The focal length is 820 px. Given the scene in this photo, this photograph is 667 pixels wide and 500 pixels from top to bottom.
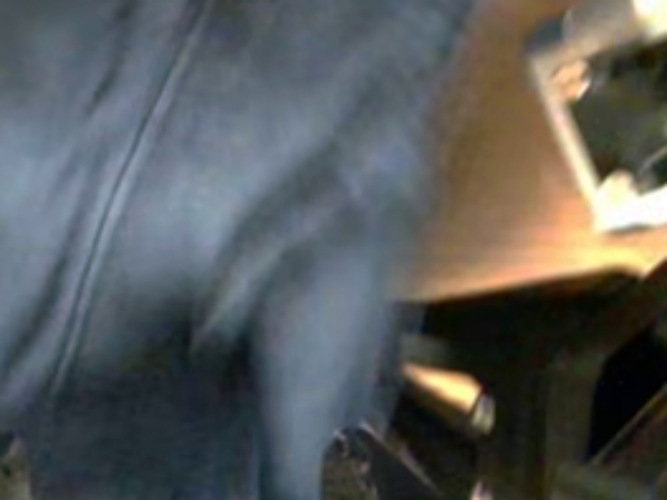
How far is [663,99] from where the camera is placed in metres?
0.133

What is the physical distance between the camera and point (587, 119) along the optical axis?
0.141 meters

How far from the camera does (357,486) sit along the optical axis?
85mm

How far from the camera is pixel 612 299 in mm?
176

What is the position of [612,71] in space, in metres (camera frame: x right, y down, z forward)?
(0.043, -0.028, 0.137)

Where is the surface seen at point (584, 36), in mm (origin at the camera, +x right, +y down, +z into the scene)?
(39, -34, 138)

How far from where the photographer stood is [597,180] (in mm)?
143

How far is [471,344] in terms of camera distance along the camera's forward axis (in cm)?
17.5

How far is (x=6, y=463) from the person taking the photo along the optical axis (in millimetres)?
82

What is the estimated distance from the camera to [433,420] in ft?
0.663

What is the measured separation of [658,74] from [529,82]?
9.7cm

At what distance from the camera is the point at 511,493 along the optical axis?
168mm

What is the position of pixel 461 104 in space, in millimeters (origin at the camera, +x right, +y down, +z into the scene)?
(32, -38, 223)
